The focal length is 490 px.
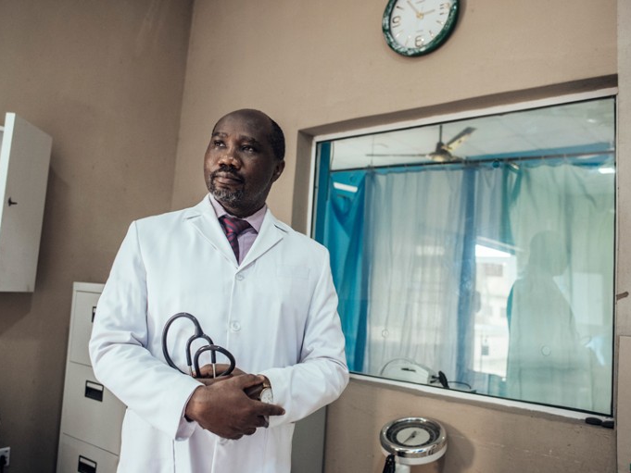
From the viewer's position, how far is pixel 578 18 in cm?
191

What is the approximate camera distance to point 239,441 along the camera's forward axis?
1.11m

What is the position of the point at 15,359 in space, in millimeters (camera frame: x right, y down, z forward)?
(-1483, 609, 2409)

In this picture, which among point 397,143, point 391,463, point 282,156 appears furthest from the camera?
point 397,143

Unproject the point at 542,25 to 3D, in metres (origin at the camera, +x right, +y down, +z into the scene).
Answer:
(0.91, -0.84, 1.99)

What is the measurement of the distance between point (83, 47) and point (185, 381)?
8.00 ft

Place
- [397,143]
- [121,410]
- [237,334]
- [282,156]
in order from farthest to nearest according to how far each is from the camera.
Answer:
[397,143] → [121,410] → [282,156] → [237,334]

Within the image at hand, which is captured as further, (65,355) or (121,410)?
(65,355)

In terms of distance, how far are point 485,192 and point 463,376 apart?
875 millimetres

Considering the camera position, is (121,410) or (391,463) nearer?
(391,463)

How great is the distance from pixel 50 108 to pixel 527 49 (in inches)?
91.2

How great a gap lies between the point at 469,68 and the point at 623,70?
25.7 inches

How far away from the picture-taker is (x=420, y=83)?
2.26 metres

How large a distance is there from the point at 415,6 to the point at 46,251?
2207 millimetres

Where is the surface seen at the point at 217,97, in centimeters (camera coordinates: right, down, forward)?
(-61, -86, 303)

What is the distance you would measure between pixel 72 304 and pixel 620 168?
2.44m

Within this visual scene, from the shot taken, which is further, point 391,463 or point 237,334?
point 391,463

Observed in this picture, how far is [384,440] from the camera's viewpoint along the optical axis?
1.89 m

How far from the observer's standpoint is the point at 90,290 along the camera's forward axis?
7.75ft

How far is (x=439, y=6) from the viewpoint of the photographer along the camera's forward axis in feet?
7.38

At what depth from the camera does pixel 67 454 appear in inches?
93.2

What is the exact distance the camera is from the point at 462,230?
2.42 m

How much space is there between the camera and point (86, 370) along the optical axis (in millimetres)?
2316
